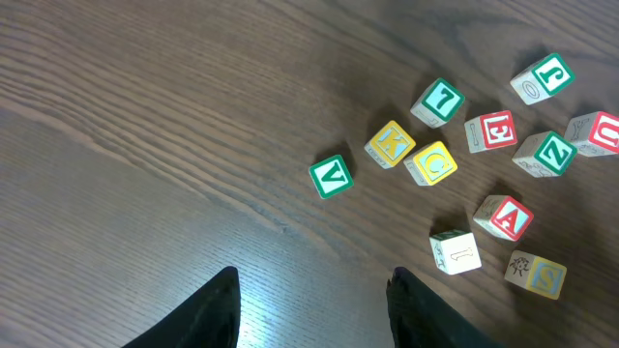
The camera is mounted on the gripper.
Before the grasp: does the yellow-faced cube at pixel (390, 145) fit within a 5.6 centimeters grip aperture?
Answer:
yes
